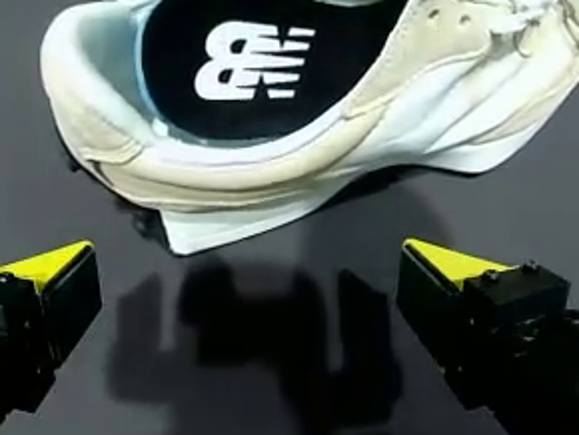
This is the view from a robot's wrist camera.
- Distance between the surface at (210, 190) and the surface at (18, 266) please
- 2.6 in.
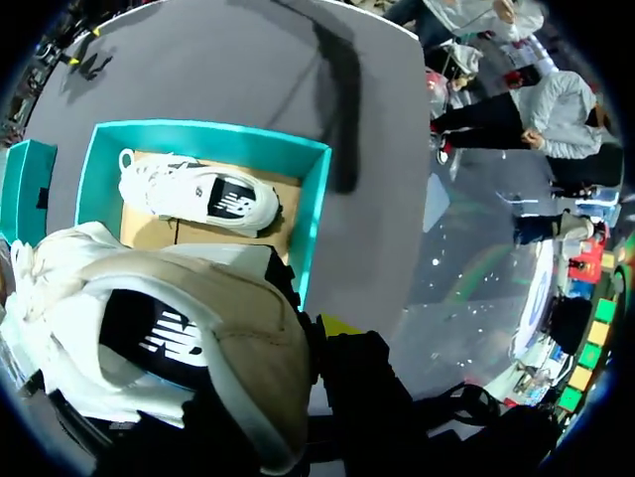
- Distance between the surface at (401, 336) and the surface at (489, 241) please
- 53.8 in.
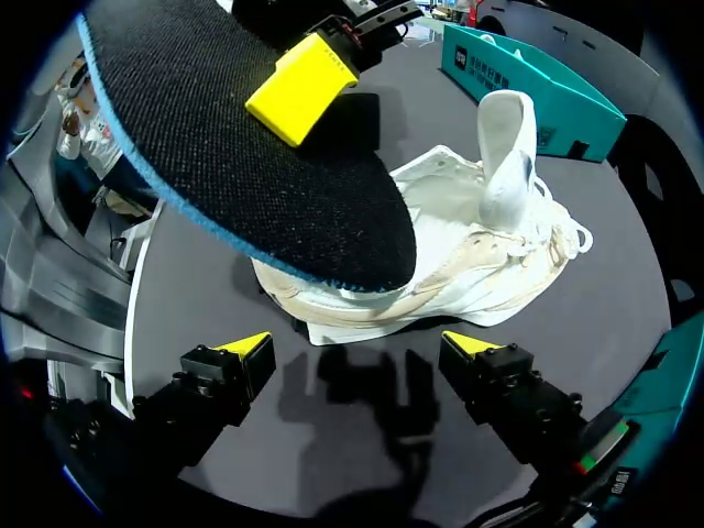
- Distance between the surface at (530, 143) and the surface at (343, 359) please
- 7.6 in.
